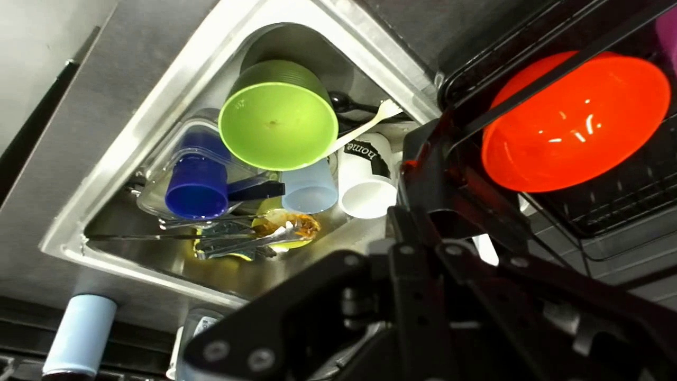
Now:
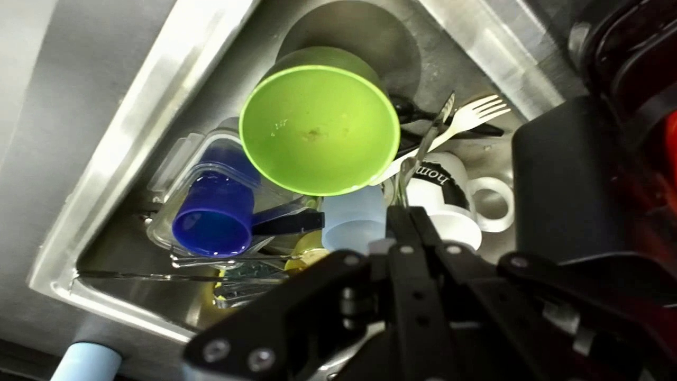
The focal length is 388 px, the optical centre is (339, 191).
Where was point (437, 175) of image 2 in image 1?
[367, 152]
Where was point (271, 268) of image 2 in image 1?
[240, 226]
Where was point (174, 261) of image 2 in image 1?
[162, 224]
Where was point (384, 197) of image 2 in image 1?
[329, 167]
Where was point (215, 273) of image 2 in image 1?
[192, 231]
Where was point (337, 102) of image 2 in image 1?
[291, 101]
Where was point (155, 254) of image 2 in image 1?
[142, 219]
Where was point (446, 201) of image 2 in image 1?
[374, 172]
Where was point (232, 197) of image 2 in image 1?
[210, 173]
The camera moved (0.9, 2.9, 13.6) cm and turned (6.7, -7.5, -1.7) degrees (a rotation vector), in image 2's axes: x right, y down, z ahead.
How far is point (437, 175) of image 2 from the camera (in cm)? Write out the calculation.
Same point in image 1: (367, 152)
Lens distortion: small
With the camera's turn undone = (367, 152) rotated by (-6.7, 7.5, 1.7) degrees = (419, 199)
Disparity in y = 199 − 175 = 24 px
Pixels from centre = 199 − 191 = 8 px
Depth = (focal length × move down − pixels from centre × move ahead) ÷ disparity = (388 × 2.9 − 8 × 13.6) ÷ 24 = (1125.2 − 108.8) ÷ 24 = 1016.4 ÷ 24 = 42.4 cm
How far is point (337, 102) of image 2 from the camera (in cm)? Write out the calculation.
Same point in image 1: (291, 101)
Lens distortion: small
With the camera's turn undone = (291, 101) rotated by (-6.7, 7.5, 1.7) degrees = (344, 148)
Disparity in y = 148 − 102 = 46 px
Pixels from centre = 148 − 191 = -43 px
Depth = (focal length × move down − pixels from centre × move ahead) ÷ disparity = (388 × 2.9 − (-43) × 13.6) ÷ 46 = (1125.2 − (-584.8)) ÷ 46 = 1710 ÷ 46 = 37.2 cm
